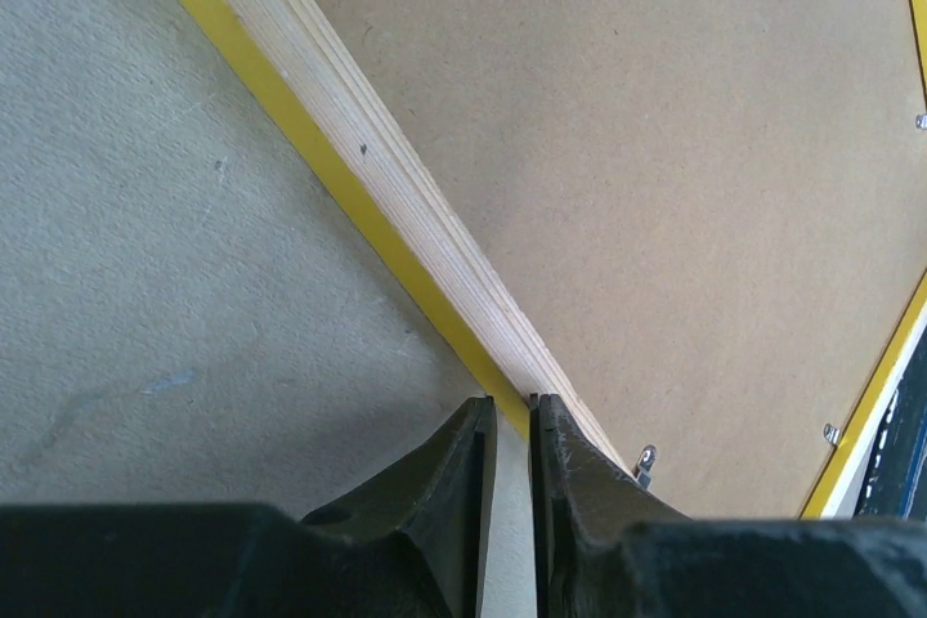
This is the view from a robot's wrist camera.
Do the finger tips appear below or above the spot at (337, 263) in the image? Below
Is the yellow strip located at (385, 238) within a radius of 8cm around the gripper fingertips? Yes
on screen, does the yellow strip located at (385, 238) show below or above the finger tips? Above
